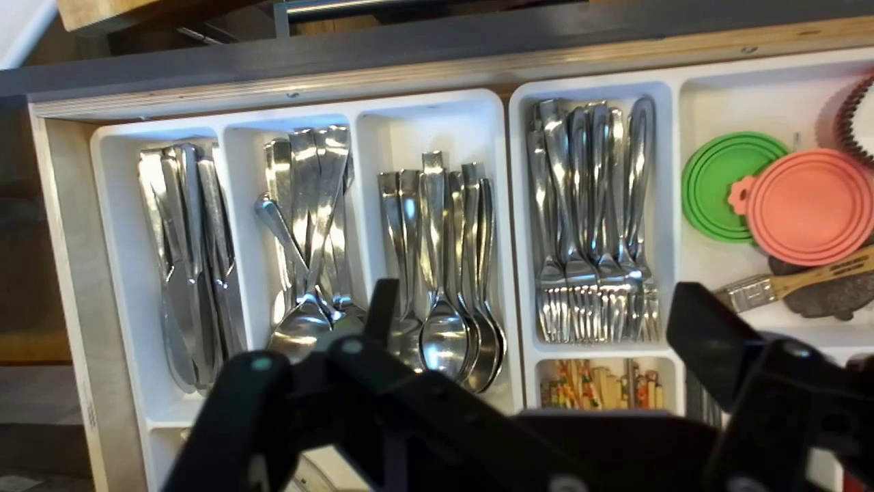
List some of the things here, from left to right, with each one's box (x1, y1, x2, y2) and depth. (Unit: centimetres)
- wooden drawer: [30, 18, 874, 491]; 42.0 cm
- white cutlery tray: [91, 90, 523, 489]; 44.4 cm
- silver metal spoon: [399, 169, 425, 372]; 44.4 cm
- silver metal spoon: [420, 152, 469, 379]; 44.3 cm
- silver metal spoon: [474, 179, 506, 383]; 43.3 cm
- white cutlery tray: [509, 49, 874, 490]; 39.4 cm
- silver metal fork: [526, 107, 569, 343]; 42.5 cm
- silver metal fork: [590, 105, 628, 342]; 41.9 cm
- silver metal fork: [625, 96, 660, 342]; 40.2 cm
- green silicone lid: [682, 132, 789, 243]; 41.0 cm
- wooden handle brush: [714, 246, 874, 313]; 41.7 cm
- pink silicone lid: [729, 149, 874, 266]; 39.4 cm

